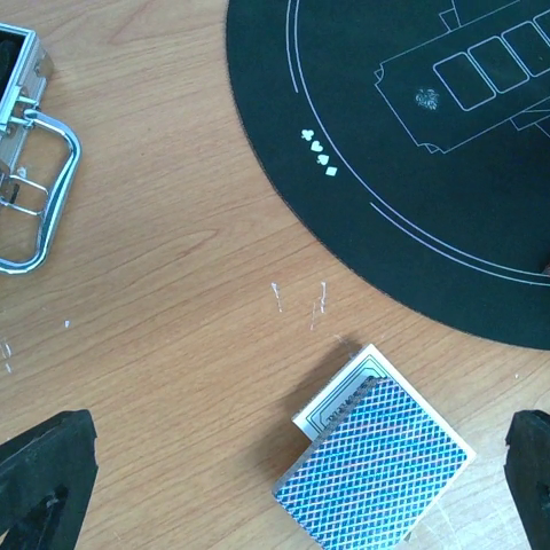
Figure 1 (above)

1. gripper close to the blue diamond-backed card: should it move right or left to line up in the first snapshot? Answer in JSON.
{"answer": "right"}
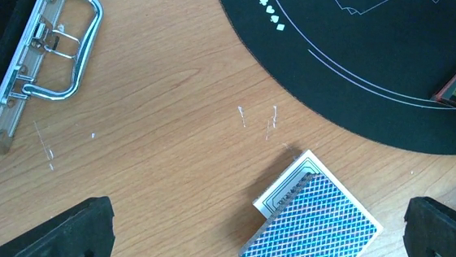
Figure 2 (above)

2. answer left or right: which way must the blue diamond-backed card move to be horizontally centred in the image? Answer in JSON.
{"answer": "left"}
